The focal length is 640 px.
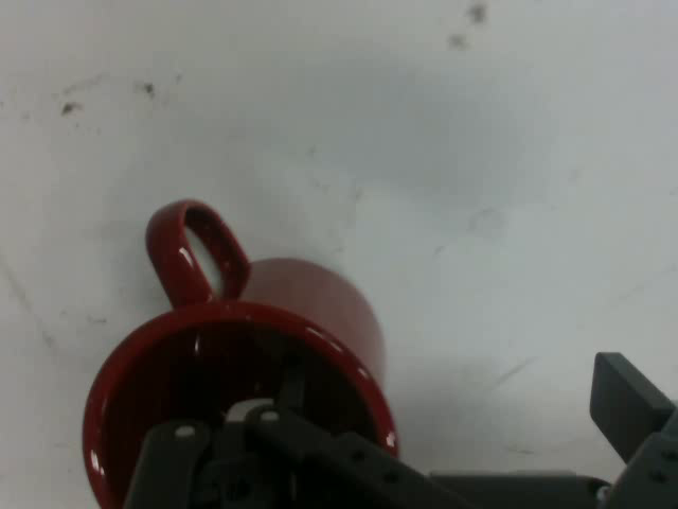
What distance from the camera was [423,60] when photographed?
259mm

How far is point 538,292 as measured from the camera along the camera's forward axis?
0.275 m

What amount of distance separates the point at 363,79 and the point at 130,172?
10.7cm

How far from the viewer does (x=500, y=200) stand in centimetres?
26.8

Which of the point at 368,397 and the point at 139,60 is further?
the point at 139,60

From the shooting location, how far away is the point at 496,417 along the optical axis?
0.288 meters

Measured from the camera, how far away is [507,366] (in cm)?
28.3

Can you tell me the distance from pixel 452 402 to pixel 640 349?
83mm

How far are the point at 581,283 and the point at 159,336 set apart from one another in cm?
17.4

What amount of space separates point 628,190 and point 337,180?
0.119 m

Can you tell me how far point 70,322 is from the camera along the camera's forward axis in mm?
294

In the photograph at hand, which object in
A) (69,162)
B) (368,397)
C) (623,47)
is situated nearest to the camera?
(368,397)

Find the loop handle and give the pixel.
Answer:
[201,249]

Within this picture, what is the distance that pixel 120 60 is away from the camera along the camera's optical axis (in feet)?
0.877

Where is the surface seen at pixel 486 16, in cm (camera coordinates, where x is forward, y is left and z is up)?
(25.4, -5.8, 9.3)

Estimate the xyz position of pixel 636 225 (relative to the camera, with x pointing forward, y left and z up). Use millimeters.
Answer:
(266, -122, 12)

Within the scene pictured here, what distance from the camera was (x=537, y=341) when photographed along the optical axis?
0.279 m

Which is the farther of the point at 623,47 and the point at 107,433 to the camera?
the point at 623,47
